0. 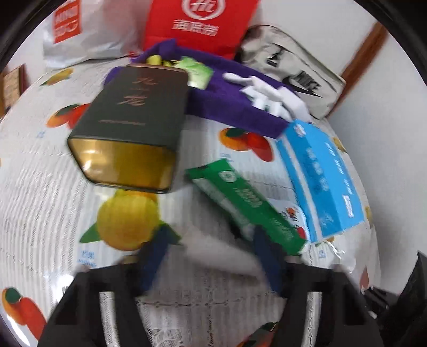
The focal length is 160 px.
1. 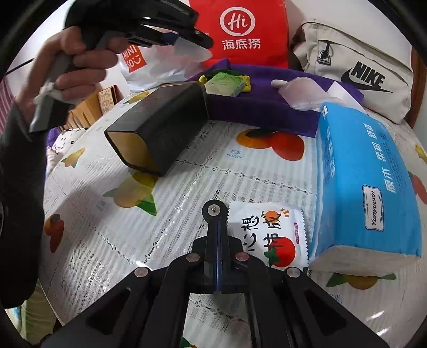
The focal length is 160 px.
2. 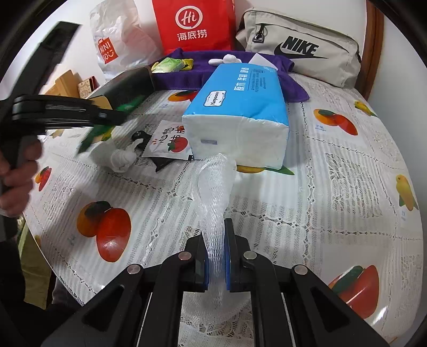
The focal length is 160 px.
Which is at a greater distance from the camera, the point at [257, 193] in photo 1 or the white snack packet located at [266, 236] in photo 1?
point at [257, 193] in photo 1
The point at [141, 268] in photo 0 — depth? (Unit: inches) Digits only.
2.7
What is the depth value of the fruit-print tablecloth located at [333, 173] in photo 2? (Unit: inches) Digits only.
5.7
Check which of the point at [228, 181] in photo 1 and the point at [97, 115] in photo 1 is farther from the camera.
point at [97, 115] in photo 1
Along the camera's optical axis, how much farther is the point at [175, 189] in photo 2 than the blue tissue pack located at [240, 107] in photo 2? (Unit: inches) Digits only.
1.1
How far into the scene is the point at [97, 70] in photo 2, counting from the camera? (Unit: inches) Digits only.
21.6
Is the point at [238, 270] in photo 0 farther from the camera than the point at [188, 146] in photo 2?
No.
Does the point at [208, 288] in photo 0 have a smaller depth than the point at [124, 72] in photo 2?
Yes.
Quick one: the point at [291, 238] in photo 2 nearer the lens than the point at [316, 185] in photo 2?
Yes.
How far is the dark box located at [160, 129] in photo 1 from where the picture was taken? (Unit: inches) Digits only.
5.8
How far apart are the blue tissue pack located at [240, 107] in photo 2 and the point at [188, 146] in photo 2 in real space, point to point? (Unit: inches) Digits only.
2.9
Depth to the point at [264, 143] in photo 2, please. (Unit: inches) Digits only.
5.1
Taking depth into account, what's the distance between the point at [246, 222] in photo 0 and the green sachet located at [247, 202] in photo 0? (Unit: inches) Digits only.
0.8
